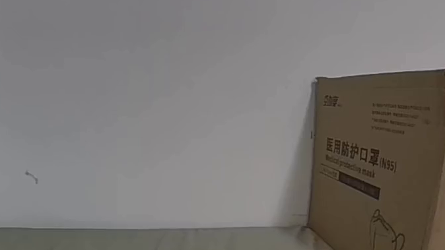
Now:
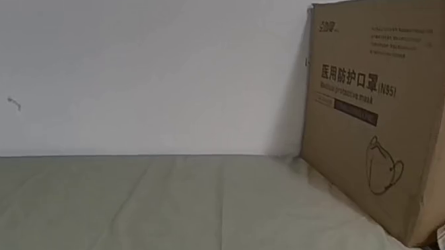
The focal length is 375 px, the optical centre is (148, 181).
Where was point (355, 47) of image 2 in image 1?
[351, 117]
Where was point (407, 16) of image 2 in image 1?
[402, 87]
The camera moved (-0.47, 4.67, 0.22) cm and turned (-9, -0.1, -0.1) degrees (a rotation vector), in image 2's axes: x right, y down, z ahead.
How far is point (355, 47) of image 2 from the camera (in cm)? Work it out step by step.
Match in image 1: (351, 117)
Lens distortion: too large to triangulate
Depth by eye ≈ 85.1 cm
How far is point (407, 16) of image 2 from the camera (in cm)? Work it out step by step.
Match in image 1: (402, 87)
Lens distortion: too large to triangulate
Depth by eye ≈ 62.3 cm
